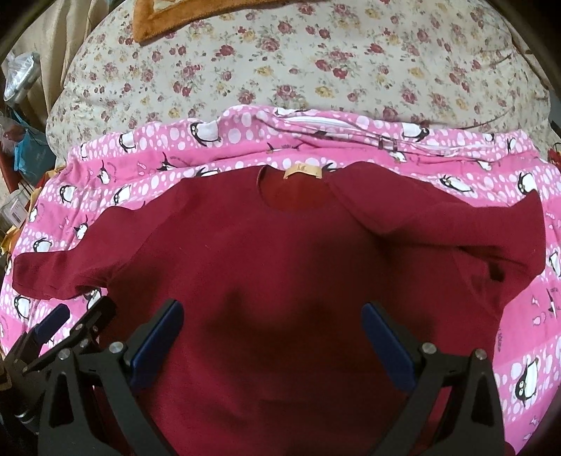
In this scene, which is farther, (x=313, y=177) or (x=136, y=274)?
(x=313, y=177)

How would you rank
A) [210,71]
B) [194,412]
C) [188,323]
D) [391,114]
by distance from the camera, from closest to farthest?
[194,412]
[188,323]
[391,114]
[210,71]

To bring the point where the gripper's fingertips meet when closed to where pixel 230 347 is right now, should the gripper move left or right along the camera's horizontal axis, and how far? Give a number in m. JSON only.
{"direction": "left", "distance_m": 0.030}

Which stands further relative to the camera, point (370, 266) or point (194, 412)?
point (370, 266)

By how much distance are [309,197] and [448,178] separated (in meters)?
0.223

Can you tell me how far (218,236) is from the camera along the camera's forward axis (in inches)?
8.18

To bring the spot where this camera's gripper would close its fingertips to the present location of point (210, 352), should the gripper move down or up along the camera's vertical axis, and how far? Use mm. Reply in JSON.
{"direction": "down", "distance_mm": 45}

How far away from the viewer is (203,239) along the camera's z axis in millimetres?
208

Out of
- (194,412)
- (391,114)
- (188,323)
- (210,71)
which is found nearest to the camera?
(194,412)

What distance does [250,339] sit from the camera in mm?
140

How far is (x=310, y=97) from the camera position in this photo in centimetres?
26.2

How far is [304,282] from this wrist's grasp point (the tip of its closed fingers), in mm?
41

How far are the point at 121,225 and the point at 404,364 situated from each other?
308 millimetres

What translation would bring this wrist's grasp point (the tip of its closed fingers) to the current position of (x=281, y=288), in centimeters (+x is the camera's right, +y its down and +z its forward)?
(0.7, 0.1, 3.3)

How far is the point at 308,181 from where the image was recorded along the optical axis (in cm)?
24.9

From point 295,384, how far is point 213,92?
397mm

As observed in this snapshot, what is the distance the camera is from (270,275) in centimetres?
17.1

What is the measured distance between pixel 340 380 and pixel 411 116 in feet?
1.132

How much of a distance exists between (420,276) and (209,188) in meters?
0.257

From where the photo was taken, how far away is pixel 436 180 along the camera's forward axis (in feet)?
0.742

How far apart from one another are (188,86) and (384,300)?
41.8 cm

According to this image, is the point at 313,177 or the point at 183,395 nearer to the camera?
the point at 183,395

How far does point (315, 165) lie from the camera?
0.856 feet

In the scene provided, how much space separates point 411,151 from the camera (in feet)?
0.831

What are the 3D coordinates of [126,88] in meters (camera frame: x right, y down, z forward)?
(-0.328, -0.343, 0.311)

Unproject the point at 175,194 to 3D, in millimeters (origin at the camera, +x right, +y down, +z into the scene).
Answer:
(-130, -62, 268)

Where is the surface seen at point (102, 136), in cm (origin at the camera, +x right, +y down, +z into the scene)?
(-39.8, -24.4, 34.5)
